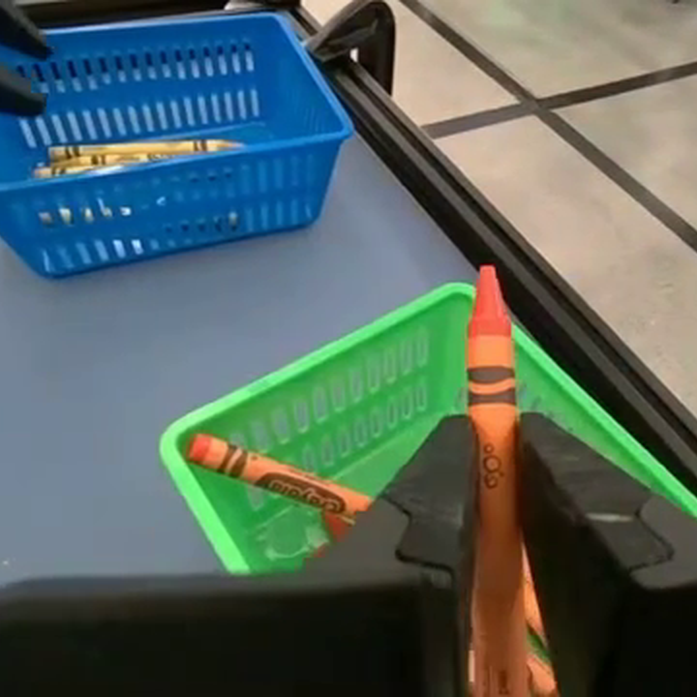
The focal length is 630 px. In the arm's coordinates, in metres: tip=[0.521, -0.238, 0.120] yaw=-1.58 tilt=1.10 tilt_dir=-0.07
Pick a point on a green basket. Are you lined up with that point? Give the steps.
Green basket: pixel (376, 417)
Spot straight below the gripper: (492, 454)
Offset right in the picture ≈ -0.020 m
Offset up in the picture ≈ 0.074 m
Picture right, in the arm's axes = (cos(yaw), sin(yaw)) = (cos(-1.58), sin(-1.58)) = (-0.009, -1.000)
Picture up, in the arm's axes = (-sin(yaw), cos(yaw)) = (1.000, -0.009)
Move = offset right * picture right + offset up * picture up = -0.020 * (-0.009, -1.000) + 0.074 * (1.000, -0.009) = (0.074, 0.019) m
Target = tip + move = (0.521, -0.238) + (0.074, 0.019) = (0.595, -0.219) m
Distance to move = sqrt(0.074^2 + 0.019^2) = 0.076 m
Lined up (within 0.02 m)? 0.076 >= 0.02, so no
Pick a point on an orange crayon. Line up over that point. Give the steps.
Orange crayon: pixel (486, 378)
Spot straight below the gripper: (492, 454)
Offset right in the picture ≈ -0.003 m
Offset up in the picture ≈ 0.007 m
Picture right, in the arm's axes = (cos(yaw), sin(yaw)) = (cos(-1.58), sin(-1.58)) = (-0.009, -1.000)
Picture up, in the arm's axes = (-sin(yaw), cos(yaw)) = (1.000, -0.009)
Move = offset right * picture right + offset up * picture up = -0.003 * (-0.009, -1.000) + 0.007 * (1.000, -0.009) = (0.007, 0.003) m
Target = tip + move = (0.521, -0.238) + (0.007, 0.003) = (0.528, -0.235) m
Distance to move = sqrt(0.007^2 + 0.003^2) = 0.008 m
Lined up to begin with (within 0.02 m)? 0.008 < 0.02, so yes
